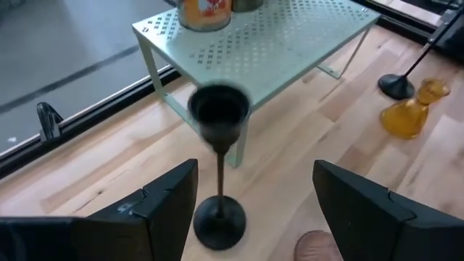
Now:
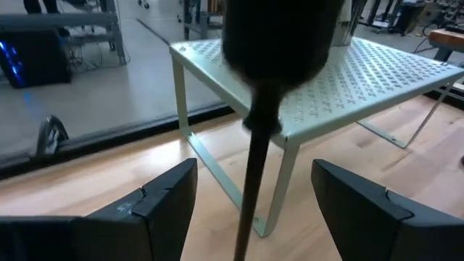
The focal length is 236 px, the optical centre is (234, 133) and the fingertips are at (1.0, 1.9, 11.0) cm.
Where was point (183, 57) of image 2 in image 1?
[148, 40]
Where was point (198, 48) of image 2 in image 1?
[159, 26]
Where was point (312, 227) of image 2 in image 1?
[268, 153]
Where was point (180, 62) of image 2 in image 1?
[145, 43]
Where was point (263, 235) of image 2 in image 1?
[235, 166]
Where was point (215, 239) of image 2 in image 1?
[203, 176]
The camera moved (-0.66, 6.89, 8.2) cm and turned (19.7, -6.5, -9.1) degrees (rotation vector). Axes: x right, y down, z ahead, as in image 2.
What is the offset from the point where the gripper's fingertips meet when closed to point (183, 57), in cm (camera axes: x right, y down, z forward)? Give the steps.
Match in image 1: (148, 40)
Lens distortion: small
Without the rotation = (148, 40) rotated by (-19.7, 6.5, 9.1) degrees = (190, 118)
Disparity in y = 118 - 57 = 61 px
Pixels from centre = 118 - 133 = -15 px
Depth = (focal length · move down - pixels from centre · move ahead) / disparity = (236 · 6.89 - (-15) · 8.2) / 61 = (1626.04 - (-123)) / 61 = 1749.04 / 61 = 28.7 cm
Right of the camera = (x - centre x) · depth / focal length = (183 - 234) · 28.7 / 236 = -6.2 cm
Down from the camera = (y - centre y) · depth / focal length = (57 - 133) · 28.7 / 236 = -9.2 cm
From the fingertips = (right, down, depth) - fingertips = (-6.2, -9.2, 28.7) - (1.0, 1.9, 11.0) = (-7.2, -11.1, 17.7) cm
Would the fingertips close on that exact spot? no
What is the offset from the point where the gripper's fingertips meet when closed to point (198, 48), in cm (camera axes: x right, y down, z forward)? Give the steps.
Match in image 1: (159, 26)
Lens distortion: small
Without the rotation = (159, 26) rotated by (-19.7, 6.5, 9.1) degrees = (203, 108)
Disparity in y = 108 - 48 = 60 px
Pixels from centre = 108 - 133 = -25 px
Depth = (focal length · move down - pixels from centre · move ahead) / disparity = (236 · 6.89 - (-25) · 8.2) / 60 = (1626.04 - (-205)) / 60 = 1831.04 / 60 = 30.5 cm
Right of the camera = (x - centre x) · depth / focal length = (198 - 234) · 30.5 / 236 = -4.7 cm
Down from the camera = (y - centre y) · depth / focal length = (48 - 133) · 30.5 / 236 = -11.0 cm
From the fingertips = (right, down, depth) - fingertips = (-4.7, -11.0, 30.5) - (1.0, 1.9, 11.0) = (-5.7, -12.9, 19.5) cm
Would the fingertips close on that exact spot? no
